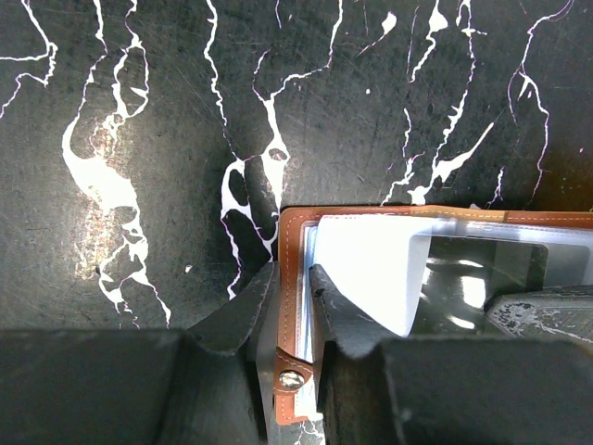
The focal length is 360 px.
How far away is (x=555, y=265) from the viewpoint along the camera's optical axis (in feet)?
0.515

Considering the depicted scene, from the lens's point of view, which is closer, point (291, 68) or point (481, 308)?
point (291, 68)

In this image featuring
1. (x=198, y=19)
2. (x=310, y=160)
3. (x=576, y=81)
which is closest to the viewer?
(x=198, y=19)

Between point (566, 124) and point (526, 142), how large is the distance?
0.023 metres

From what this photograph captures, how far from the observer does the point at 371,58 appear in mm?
139

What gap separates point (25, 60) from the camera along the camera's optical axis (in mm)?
113

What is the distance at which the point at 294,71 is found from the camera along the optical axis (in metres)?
0.134

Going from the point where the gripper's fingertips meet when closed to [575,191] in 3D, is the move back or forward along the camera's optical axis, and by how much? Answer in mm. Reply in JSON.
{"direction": "forward", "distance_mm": 33}

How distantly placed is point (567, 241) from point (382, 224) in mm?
82

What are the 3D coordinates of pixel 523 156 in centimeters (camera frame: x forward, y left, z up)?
(16.8, -10.6, 3.3)

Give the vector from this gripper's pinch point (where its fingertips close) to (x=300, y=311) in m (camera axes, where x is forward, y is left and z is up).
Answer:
(0.007, -0.003, -0.017)

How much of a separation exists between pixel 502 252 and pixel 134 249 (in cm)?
15.3

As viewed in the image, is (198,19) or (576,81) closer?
(198,19)

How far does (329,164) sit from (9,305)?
13.1 cm

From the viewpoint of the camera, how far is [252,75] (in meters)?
0.130

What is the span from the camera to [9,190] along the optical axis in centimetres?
12.1

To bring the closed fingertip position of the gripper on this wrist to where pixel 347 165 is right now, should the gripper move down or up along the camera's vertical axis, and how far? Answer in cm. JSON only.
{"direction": "up", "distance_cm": 4.4}

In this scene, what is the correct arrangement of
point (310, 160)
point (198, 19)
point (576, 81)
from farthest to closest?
point (576, 81), point (310, 160), point (198, 19)

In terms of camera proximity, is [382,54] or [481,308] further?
[481,308]

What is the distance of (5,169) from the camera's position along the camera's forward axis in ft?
0.391

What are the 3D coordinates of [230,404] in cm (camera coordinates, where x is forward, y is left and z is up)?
(5.5, 1.0, -2.7)

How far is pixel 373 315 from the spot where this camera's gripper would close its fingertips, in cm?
4.6

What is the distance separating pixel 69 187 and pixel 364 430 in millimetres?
125

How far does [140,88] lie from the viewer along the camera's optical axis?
0.123m

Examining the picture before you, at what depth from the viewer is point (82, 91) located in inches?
4.68

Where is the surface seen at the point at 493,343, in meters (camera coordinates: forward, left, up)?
(0.033, -0.018, -0.011)
